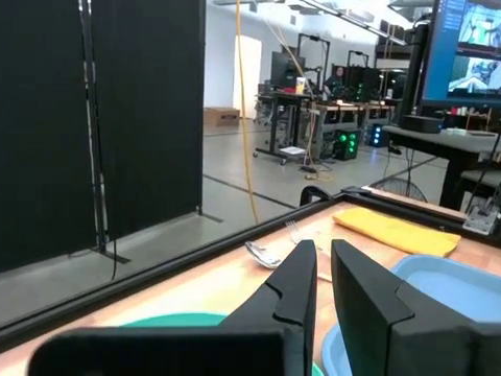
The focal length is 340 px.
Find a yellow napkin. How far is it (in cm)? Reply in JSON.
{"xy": [414, 239], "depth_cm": 65.7}
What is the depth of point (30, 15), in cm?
156.1
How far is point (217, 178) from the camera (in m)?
3.899
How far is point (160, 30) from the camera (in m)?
2.109
